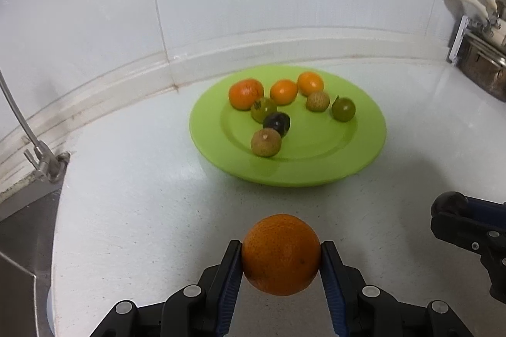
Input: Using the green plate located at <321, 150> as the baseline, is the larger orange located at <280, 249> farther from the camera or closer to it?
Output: closer
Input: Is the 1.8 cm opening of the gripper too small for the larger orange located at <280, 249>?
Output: yes
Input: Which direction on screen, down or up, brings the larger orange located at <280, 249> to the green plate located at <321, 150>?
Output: up
